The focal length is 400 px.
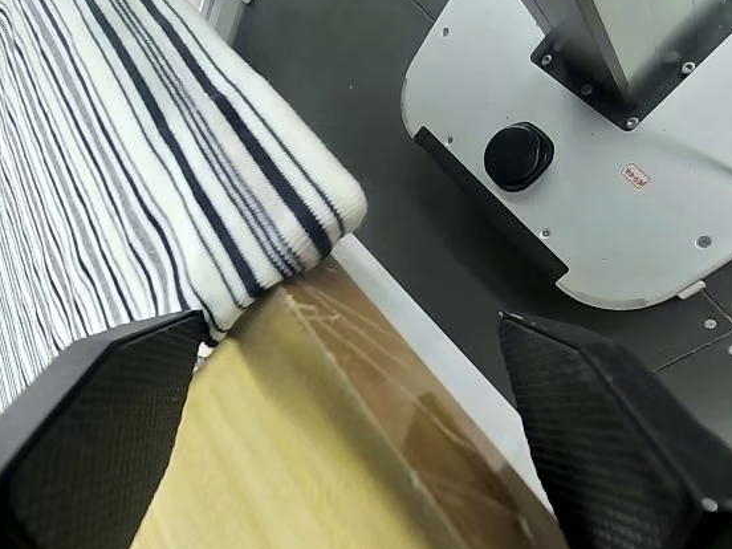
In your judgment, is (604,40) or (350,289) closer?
(350,289)

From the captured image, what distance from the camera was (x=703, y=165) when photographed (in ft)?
1.34

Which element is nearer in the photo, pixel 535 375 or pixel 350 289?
pixel 535 375

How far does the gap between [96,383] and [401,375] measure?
0.06 m

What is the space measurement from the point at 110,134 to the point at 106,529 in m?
0.13

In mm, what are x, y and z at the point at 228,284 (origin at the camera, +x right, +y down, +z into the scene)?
(-34, 3, 98)

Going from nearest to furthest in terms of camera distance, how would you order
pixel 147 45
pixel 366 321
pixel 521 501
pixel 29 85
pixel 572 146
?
1. pixel 521 501
2. pixel 366 321
3. pixel 147 45
4. pixel 29 85
5. pixel 572 146

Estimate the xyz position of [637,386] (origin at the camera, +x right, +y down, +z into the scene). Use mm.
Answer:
(40, 16, 58)

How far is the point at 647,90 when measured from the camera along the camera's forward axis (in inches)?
17.16

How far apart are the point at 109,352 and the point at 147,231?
68 mm

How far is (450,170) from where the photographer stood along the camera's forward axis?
1.933 feet

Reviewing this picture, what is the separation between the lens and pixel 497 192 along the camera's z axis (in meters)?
0.54

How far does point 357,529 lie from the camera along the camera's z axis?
77mm

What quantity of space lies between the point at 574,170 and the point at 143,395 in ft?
1.69

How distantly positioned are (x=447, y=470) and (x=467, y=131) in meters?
0.56

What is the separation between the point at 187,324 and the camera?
9.1 cm

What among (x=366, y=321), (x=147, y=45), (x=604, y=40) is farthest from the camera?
(x=604, y=40)

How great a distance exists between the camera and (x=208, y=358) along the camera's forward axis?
0.11 metres

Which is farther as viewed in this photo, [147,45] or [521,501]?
[147,45]

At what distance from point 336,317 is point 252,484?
50mm

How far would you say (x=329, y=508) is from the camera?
8.2cm

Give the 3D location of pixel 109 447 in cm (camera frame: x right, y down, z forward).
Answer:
(-4.0, 2.7, 6.0)

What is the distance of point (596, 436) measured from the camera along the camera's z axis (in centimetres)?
6.1
